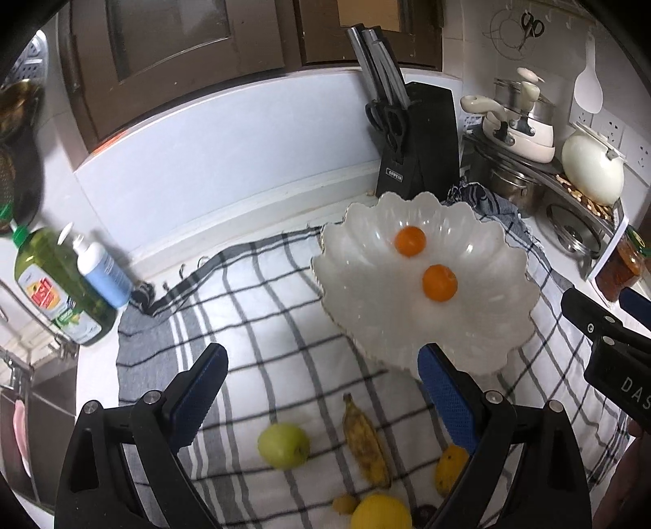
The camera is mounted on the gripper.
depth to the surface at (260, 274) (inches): 14.6
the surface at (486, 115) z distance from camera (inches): 14.6
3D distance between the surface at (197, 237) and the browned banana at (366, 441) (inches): 15.6
